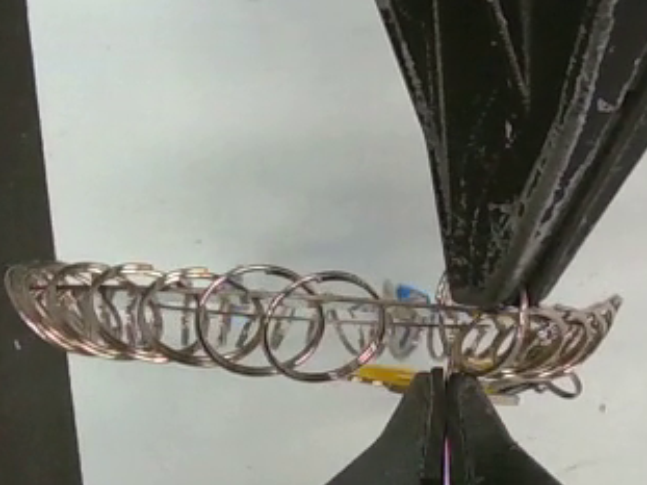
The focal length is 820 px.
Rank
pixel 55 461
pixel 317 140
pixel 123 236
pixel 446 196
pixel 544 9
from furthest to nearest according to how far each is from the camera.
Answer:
pixel 317 140 > pixel 123 236 > pixel 55 461 > pixel 446 196 > pixel 544 9

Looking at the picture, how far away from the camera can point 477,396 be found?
12.2 cm

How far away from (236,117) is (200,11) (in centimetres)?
5.2

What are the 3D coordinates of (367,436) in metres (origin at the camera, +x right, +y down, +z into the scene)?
(0.020, 0.089, 0.370)

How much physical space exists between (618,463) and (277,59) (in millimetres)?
264

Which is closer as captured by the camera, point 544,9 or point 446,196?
point 544,9

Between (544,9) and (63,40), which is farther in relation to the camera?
(63,40)

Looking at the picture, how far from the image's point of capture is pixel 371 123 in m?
0.401

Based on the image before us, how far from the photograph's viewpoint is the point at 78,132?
36.8 centimetres

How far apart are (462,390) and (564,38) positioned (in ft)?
0.181

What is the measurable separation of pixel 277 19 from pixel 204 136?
2.71 inches

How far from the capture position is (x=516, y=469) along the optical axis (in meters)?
0.092

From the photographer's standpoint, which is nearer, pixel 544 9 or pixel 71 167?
pixel 544 9

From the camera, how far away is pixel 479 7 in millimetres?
122

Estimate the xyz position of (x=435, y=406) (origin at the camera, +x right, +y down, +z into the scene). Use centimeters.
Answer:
(1.7, 2.5, 12.0)

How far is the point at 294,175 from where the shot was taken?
0.387 m

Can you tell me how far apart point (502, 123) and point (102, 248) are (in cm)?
26.7

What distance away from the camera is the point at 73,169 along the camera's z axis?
1.194 feet

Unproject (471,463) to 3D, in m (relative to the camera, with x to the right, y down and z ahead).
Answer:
(0.018, 0.026, 0.095)

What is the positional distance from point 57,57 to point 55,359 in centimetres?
12.8

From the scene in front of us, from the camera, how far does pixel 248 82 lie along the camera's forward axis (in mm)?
391

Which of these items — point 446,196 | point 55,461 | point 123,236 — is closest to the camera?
point 446,196

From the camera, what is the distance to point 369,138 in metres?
0.399
